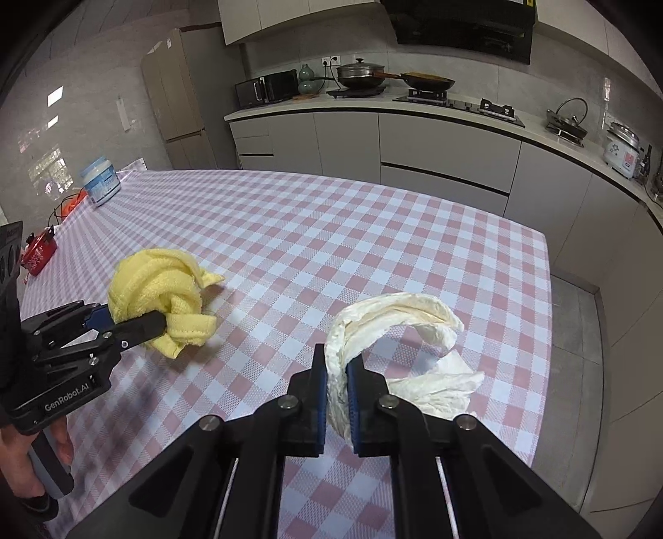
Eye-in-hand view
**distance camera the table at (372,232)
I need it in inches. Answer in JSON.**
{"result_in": 9.5}

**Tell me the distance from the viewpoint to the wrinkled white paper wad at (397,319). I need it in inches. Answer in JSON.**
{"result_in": 4.4}

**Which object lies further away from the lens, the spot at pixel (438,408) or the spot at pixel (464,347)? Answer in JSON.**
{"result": "spot at pixel (464,347)"}

